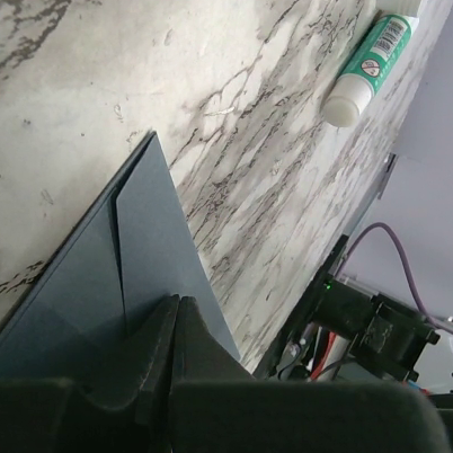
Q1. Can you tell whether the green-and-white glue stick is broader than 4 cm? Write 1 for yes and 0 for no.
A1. 0

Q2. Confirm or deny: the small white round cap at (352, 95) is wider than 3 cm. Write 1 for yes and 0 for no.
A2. 0

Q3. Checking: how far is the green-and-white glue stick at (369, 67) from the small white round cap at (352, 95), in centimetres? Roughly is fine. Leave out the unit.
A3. 2

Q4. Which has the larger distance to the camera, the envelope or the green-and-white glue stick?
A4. green-and-white glue stick

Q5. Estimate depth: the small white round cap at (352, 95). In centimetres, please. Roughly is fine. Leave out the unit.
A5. 20

